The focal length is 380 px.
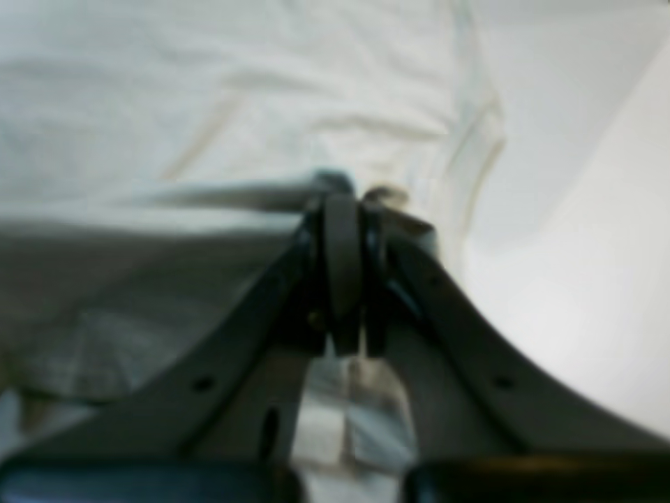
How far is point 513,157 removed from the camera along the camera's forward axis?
232 millimetres

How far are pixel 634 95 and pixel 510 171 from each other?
0.121 m

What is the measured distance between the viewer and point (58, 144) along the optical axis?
0.214 metres

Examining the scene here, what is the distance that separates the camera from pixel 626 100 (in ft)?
0.827

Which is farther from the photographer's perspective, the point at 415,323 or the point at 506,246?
the point at 506,246

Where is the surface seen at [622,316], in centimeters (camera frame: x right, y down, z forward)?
(16.5, 3.7, 20.9)

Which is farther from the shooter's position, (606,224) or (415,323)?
(606,224)

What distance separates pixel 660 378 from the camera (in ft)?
0.661

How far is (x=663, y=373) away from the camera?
7.97 inches

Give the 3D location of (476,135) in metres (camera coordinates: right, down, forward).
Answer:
(0.088, -0.072, 0.233)

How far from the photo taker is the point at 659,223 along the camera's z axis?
22.8cm

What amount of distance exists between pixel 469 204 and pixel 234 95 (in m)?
0.152

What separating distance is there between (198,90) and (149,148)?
0.045 m

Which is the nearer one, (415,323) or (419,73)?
(415,323)

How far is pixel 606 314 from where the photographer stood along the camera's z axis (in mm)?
209

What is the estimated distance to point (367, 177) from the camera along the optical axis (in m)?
0.222

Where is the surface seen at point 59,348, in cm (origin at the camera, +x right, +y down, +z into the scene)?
(-11.6, 4.1, 16.8)

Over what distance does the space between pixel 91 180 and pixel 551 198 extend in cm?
26.1

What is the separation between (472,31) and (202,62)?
0.179m

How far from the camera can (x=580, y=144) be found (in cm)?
23.9

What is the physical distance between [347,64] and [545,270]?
0.173 m
